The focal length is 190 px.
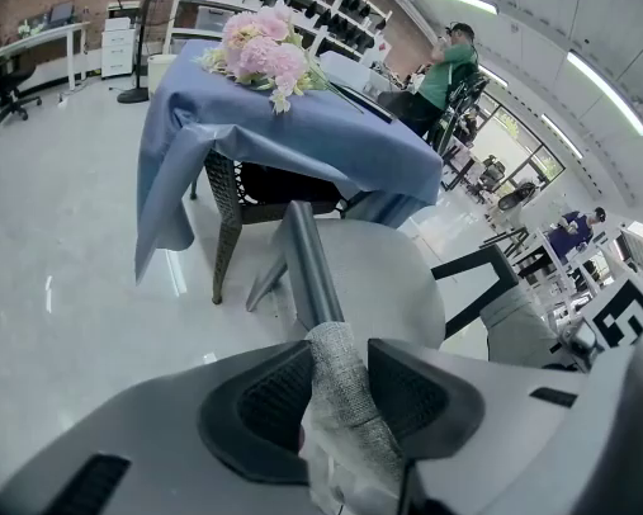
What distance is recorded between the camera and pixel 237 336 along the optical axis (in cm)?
61.9

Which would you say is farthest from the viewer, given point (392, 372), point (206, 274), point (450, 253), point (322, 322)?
point (450, 253)

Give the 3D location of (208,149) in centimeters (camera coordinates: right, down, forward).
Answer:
(-10.3, -9.5, 14.5)

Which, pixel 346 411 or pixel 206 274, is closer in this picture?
pixel 346 411

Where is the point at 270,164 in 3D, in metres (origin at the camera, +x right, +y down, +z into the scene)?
(-0.062, -0.110, 0.210)

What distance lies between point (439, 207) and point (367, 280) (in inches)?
94.15

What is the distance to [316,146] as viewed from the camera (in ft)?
0.764

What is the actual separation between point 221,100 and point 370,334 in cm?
38.2

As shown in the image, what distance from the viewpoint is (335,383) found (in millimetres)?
91

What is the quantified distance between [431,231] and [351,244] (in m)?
1.622

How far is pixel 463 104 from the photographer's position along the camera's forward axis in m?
1.099

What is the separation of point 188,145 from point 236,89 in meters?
0.089

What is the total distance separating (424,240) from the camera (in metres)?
1.497

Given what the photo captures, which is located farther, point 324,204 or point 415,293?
point 324,204

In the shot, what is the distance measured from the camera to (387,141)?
0.295m

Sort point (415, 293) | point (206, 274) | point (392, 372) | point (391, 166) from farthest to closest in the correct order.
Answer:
point (206, 274) → point (415, 293) → point (391, 166) → point (392, 372)

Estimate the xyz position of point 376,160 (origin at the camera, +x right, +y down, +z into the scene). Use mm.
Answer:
(98, -179, 315)

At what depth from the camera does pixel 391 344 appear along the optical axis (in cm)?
8.6

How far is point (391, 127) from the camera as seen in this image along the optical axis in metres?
0.362

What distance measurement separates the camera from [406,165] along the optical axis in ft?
1.219

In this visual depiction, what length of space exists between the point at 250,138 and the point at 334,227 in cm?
26.6

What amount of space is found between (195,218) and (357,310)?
818 mm

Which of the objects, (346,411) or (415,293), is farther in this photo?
(415,293)
